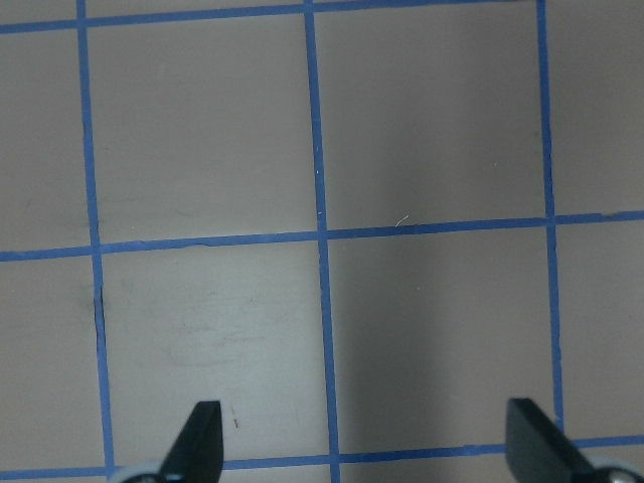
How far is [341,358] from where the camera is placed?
1.619 ft

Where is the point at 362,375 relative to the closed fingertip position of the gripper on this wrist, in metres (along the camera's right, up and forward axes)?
(0.027, -0.085, 0.333)

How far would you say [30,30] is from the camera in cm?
49.0

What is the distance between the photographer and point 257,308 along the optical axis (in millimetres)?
493

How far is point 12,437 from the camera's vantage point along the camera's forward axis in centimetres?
49.7

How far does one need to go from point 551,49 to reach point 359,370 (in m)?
0.394

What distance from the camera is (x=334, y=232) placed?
49.1 centimetres

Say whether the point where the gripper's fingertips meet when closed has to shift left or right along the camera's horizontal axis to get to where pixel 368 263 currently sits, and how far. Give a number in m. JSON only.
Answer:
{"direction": "right", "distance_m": 0.033}

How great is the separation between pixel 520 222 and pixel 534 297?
8.0cm

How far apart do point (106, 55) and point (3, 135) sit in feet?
0.454

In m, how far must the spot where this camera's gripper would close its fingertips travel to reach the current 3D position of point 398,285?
0.338

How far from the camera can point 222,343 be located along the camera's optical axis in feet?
1.622

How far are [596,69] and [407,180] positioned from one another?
230mm

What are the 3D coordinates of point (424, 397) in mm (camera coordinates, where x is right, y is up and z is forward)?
(104, -167, 494)

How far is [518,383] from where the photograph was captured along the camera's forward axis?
0.493m

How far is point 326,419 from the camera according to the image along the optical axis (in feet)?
1.623

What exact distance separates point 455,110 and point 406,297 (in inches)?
8.01

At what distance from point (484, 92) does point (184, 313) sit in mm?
393

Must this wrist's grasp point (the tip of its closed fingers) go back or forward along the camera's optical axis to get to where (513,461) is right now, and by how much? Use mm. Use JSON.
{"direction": "back", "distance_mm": 21}

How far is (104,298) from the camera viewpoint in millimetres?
494

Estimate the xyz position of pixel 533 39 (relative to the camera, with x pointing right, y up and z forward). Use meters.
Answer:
(0.217, 0.211, 0.486)

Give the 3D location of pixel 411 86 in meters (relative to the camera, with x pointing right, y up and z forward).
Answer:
(0.089, 0.163, 0.488)
